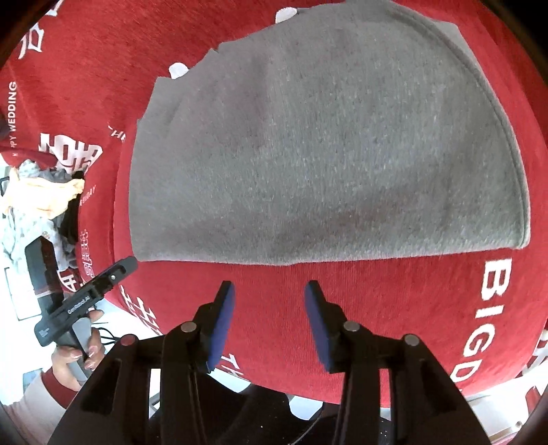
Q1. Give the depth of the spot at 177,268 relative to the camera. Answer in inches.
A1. Looks like 9.7 in.

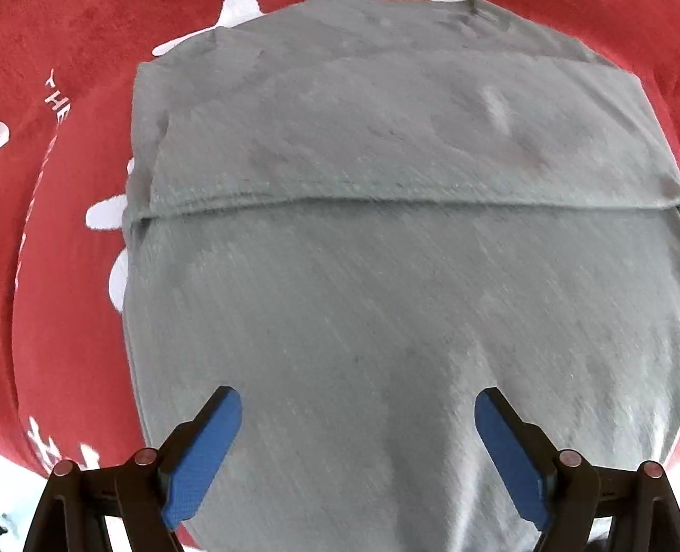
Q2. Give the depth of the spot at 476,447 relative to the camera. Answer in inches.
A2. Looks like 5.6 in.

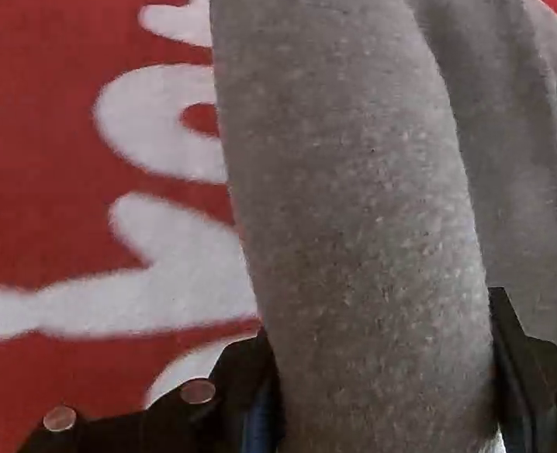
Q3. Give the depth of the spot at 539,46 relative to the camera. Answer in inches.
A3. Looks like 6.5 in.

